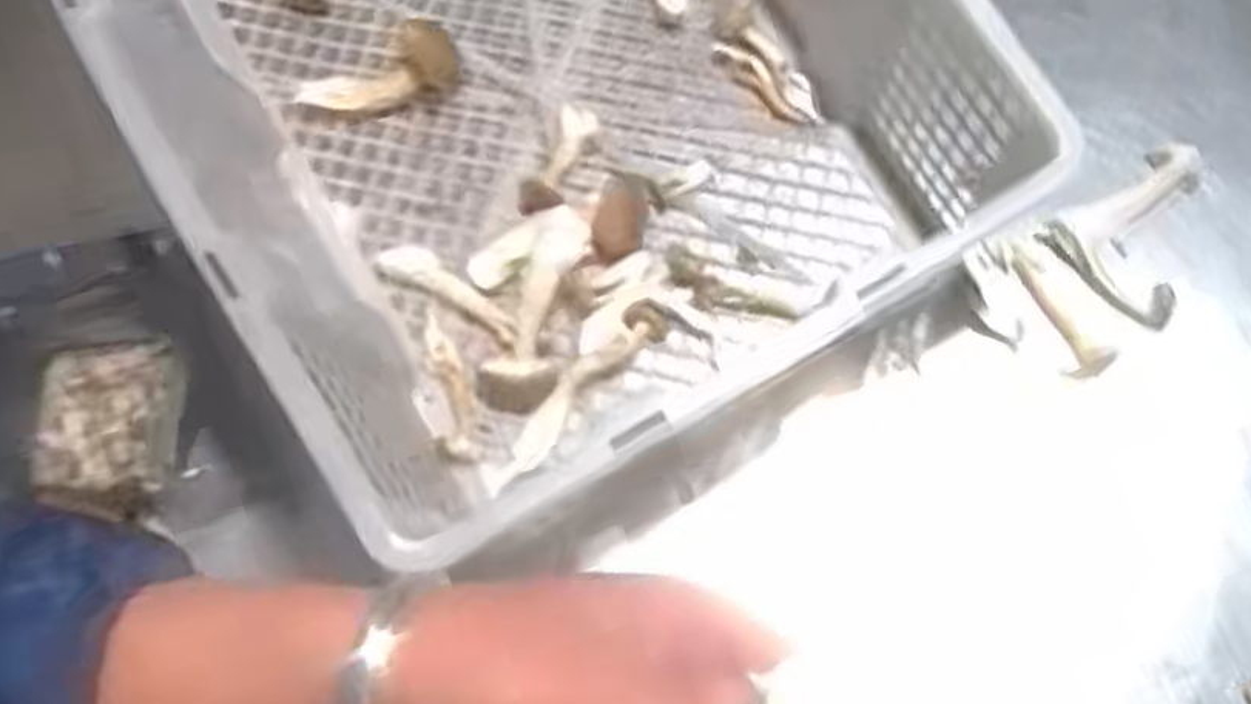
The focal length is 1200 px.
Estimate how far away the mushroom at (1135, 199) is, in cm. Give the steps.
Edge pixels: (1076, 236), (1199, 154)
Physical size ~ 8.5 cm
Size in the image = sqrt((1199 - 1076)**2 + (236 - 154)**2) = 148 px
Depth = focal length * physical size / size in the image = 1200 * 8.5 / 148 = 68.9 cm
